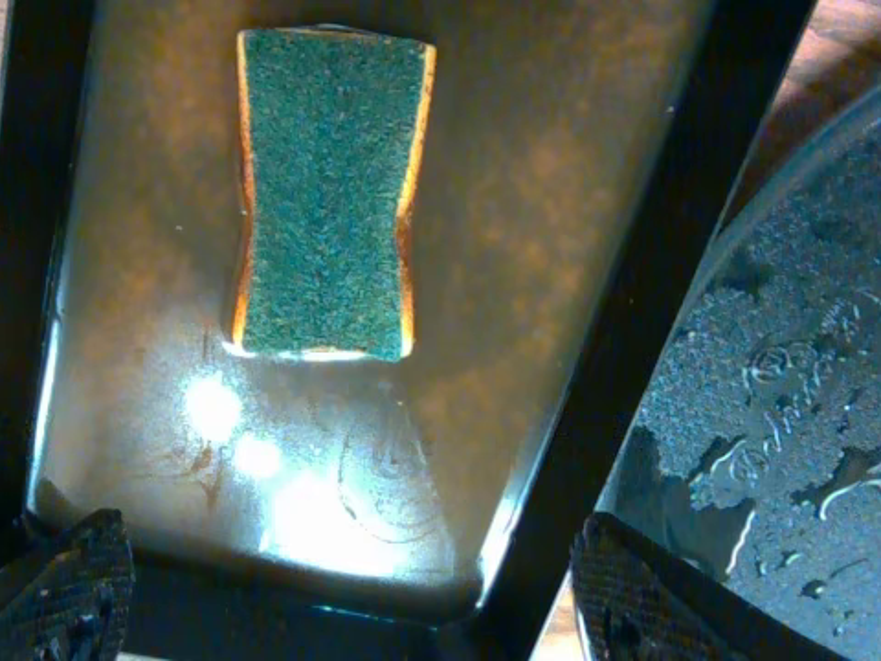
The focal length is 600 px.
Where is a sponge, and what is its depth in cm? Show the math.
Location: (334, 83)
Edges: (245, 192), (414, 195)
Apparent span = sqrt((414 - 245)^2 + (195 - 192)^2) = 169 px
Real span ≈ 4.5 cm
Depth = focal length * real span / apparent span = 600 * 4.5 / 169 = 16.0 cm
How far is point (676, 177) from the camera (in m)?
0.179
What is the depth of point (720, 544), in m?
0.233
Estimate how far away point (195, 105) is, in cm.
17.8
